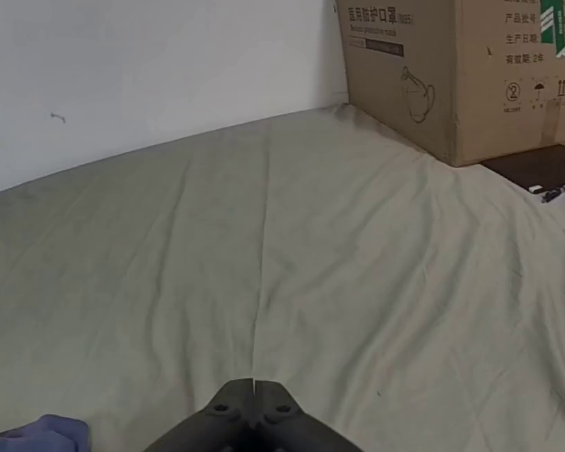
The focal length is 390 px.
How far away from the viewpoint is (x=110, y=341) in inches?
17.92

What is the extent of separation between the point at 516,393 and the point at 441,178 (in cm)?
46.7

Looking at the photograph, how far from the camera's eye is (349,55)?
114.3 cm

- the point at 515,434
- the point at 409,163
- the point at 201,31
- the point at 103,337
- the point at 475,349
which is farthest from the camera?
the point at 201,31

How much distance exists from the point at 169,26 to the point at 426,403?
1125 millimetres

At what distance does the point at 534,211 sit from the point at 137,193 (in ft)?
2.619

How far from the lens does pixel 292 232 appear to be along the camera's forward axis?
62.0 cm

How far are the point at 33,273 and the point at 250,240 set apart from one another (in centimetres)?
40.2

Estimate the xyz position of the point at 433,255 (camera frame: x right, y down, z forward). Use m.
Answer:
(0.208, 0.041, 0.520)

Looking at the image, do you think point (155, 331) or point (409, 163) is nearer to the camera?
point (155, 331)

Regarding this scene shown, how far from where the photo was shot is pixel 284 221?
25.74 inches

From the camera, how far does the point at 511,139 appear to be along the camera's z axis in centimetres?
75.4

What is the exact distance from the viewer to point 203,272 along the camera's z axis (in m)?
0.558

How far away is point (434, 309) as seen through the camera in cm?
43.8

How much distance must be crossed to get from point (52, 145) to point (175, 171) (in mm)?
523

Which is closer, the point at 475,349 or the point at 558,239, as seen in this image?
the point at 475,349

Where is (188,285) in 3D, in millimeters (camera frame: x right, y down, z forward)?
(-130, 84, 536)

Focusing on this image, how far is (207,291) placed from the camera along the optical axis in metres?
0.519

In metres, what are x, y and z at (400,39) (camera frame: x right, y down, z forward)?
(0.277, -0.426, 0.824)

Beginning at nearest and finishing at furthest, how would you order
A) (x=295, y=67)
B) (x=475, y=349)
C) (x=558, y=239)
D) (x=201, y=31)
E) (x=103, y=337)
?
(x=475, y=349), (x=103, y=337), (x=558, y=239), (x=201, y=31), (x=295, y=67)

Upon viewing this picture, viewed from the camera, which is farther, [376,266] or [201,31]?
[201,31]

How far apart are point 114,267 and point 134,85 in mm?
716

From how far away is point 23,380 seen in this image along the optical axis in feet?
1.323
